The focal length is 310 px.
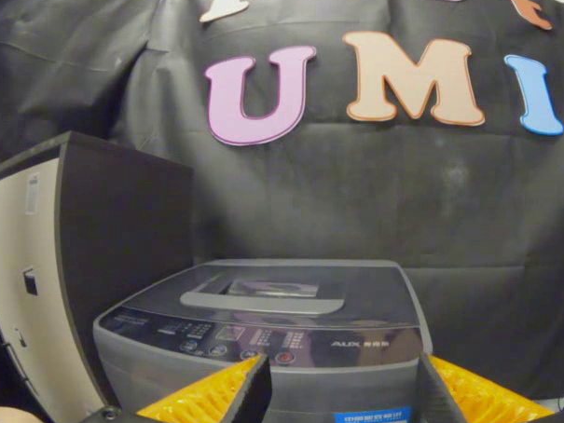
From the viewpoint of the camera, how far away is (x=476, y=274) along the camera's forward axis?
22.15 inches

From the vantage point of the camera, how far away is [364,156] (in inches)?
23.89

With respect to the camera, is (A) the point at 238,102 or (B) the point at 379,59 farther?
(A) the point at 238,102

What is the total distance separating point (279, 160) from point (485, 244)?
1.644ft

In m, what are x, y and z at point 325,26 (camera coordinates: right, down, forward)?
(0.071, -0.529, 0.622)

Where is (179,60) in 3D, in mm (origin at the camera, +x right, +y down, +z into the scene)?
(-316, -488, 730)

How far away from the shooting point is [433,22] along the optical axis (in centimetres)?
58.0

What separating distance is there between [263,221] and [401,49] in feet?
1.795

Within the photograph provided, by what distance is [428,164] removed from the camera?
58.1cm

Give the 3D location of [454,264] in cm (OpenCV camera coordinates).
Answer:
(36.8, 12.6, 57.2)

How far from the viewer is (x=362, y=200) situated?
61.1cm

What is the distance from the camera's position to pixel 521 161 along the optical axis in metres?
0.545

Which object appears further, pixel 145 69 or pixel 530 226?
pixel 145 69

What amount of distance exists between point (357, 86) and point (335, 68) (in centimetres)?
7.4

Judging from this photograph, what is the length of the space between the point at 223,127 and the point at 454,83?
1.764 feet

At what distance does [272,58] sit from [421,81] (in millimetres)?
345

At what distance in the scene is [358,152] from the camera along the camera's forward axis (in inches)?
23.98

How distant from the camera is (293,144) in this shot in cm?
63.9

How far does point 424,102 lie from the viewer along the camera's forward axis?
569mm

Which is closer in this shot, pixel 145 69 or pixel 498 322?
pixel 498 322

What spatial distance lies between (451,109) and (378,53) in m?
0.219
